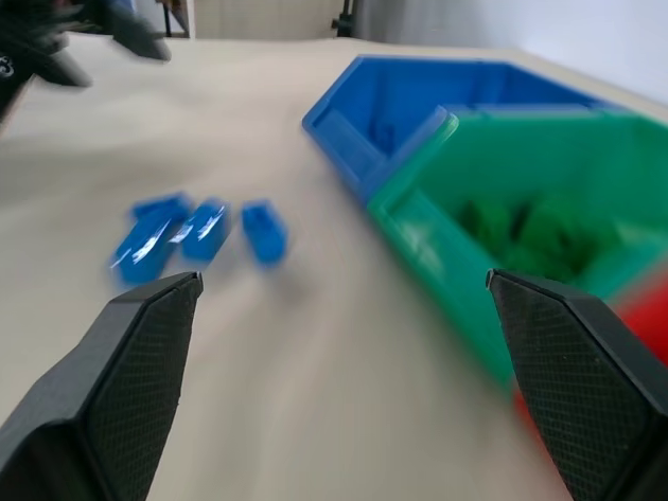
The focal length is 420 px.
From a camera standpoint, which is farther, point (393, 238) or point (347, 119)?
point (347, 119)

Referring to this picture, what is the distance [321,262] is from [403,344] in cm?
6.6

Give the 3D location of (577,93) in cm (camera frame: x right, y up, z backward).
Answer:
(16.5, 10.7, -28.5)

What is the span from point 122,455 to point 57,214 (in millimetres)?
219

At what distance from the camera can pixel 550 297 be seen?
7.9 centimetres

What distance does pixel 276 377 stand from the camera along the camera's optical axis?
167 millimetres

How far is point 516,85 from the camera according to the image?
1.092ft

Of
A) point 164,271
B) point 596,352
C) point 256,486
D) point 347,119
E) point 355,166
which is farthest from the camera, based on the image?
point 347,119

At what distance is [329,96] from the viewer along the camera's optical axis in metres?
0.301

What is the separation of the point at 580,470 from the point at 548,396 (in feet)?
0.042

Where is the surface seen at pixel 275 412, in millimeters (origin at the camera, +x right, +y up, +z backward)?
(-22, -60, -155)

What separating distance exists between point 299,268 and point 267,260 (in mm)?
17

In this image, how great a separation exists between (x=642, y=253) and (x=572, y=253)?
9.6 centimetres

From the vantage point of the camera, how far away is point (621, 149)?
25.8 centimetres

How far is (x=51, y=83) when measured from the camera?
0.265 m

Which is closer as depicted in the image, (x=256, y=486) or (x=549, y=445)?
(x=549, y=445)

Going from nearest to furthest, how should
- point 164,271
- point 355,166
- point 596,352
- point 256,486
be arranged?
point 596,352, point 256,486, point 164,271, point 355,166

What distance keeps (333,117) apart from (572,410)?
0.253 m

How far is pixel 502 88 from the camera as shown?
1.135ft

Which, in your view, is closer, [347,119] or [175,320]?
[175,320]

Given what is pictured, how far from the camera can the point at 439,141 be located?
21.1cm

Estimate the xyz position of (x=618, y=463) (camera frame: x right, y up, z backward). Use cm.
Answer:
(4.1, -3.1, -6.1)

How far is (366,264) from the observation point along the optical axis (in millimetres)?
230
